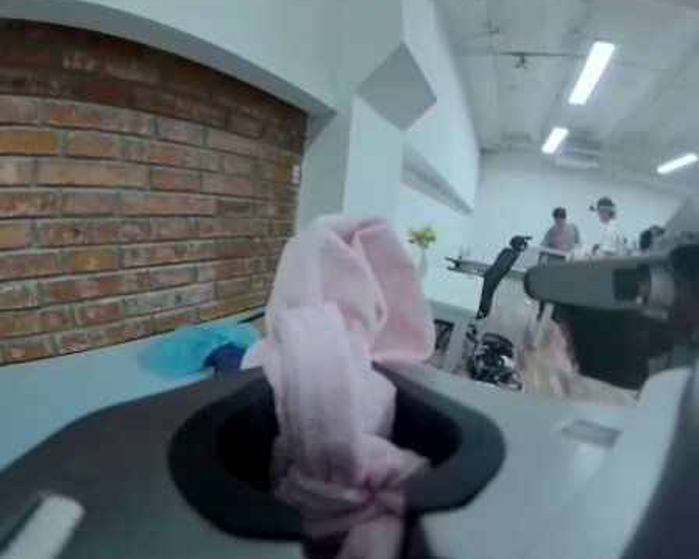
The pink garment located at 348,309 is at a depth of 4.6 inches.
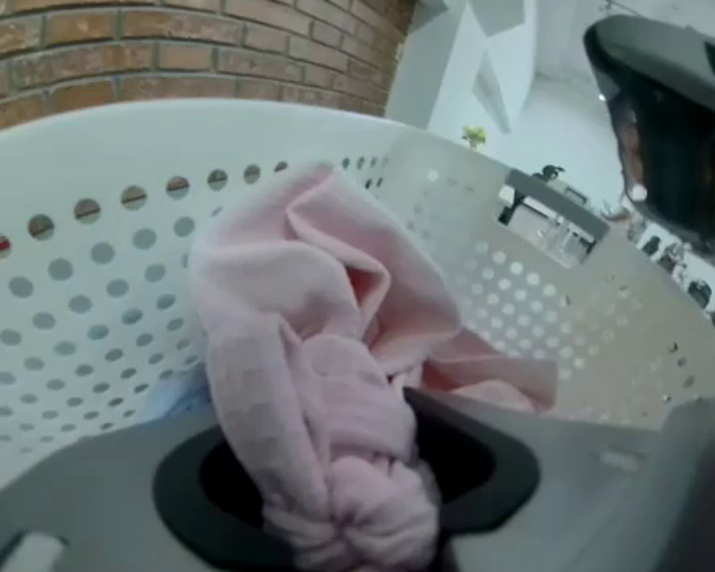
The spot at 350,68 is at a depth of 23.3 inches.
